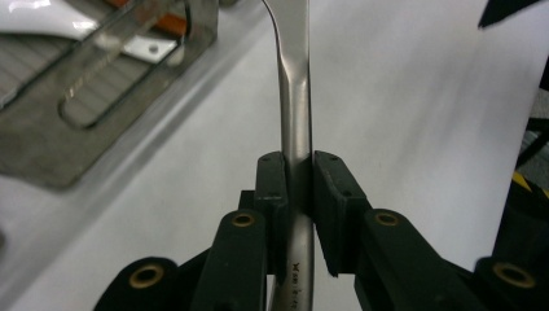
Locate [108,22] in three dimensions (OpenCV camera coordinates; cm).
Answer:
(-6.7, -5.4, 11.3)

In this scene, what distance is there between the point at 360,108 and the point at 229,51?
10.9 centimetres

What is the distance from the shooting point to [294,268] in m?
0.093

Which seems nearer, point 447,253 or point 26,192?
point 26,192

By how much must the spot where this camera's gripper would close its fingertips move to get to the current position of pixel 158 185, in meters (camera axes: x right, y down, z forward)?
(-0.079, 0.011, 0.056)

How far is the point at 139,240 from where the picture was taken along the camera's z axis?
15.8 cm

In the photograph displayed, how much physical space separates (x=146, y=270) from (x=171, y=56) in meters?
0.143

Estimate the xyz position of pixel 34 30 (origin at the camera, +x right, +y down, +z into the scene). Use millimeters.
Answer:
(-148, -78, 173)

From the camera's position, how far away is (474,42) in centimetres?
27.2

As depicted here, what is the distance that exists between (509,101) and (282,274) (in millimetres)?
289

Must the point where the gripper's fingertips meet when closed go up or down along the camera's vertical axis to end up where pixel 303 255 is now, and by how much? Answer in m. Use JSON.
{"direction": "down", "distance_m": 0.026}

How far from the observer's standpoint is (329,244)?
0.077 meters

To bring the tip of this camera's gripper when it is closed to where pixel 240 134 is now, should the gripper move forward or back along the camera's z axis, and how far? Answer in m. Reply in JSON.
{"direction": "forward", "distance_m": 0.078}

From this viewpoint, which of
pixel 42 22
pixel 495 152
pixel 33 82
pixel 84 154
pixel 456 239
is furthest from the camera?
pixel 495 152

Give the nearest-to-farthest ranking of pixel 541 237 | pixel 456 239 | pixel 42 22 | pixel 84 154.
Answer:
pixel 84 154 < pixel 42 22 < pixel 456 239 < pixel 541 237

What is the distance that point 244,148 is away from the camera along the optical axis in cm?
18.8

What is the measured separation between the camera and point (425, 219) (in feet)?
0.650

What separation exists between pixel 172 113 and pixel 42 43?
96 mm

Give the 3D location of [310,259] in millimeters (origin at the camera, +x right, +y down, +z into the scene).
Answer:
(12, 35, 95)

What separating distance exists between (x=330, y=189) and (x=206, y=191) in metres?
0.114

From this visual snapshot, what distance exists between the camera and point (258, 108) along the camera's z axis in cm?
20.0

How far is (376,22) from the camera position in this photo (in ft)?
0.830

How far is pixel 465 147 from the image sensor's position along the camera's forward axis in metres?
0.227

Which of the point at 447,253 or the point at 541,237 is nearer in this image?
the point at 447,253

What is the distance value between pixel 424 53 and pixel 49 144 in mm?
282

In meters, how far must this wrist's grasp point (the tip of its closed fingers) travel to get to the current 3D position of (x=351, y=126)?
0.113

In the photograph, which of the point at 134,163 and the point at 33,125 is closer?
the point at 33,125
